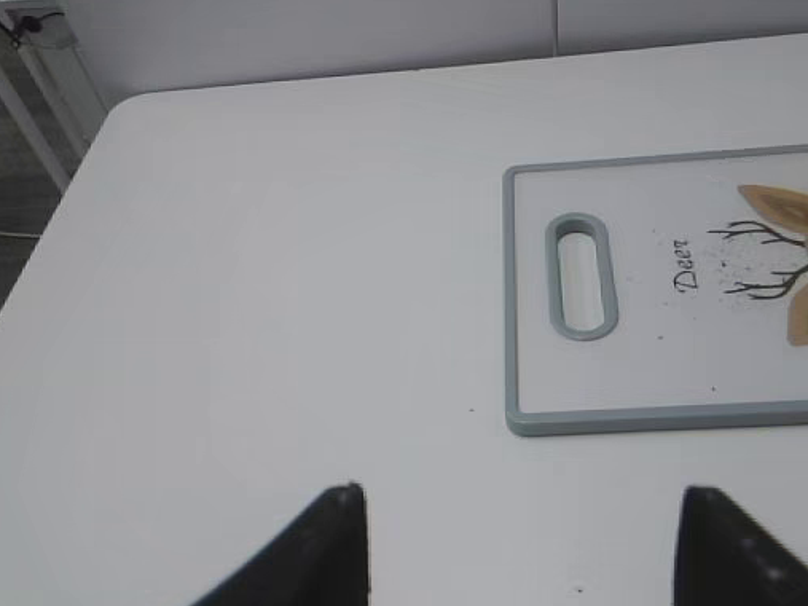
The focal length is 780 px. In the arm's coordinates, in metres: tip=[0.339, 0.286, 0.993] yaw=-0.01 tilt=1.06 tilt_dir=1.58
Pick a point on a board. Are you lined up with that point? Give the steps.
Board: at (692, 410)
Going straight down, the gripper lands: below the image
Error right in the image: about 0.087 m
Error up in the image: about 0.186 m
Image right, in the arm's axes = (cos(yaw), sin(yaw)) = (cos(-0.01), sin(-0.01)) = (1.000, -0.010)
Image up, in the arm's axes = (-sin(yaw), cos(yaw)) = (0.010, 1.000)
Move = error right * image right + error up * image up = 0.087 * (1.000, -0.010) + 0.186 * (0.010, 1.000) = (0.089, 0.185) m
Target = tip + move = (0.339, 0.286) + (0.089, 0.185) = (0.428, 0.471) m
Distance to move = sqrt(0.089^2 + 0.185^2) = 0.205 m
Lined up (within 0.02 m)? 0.205 >= 0.02, so no
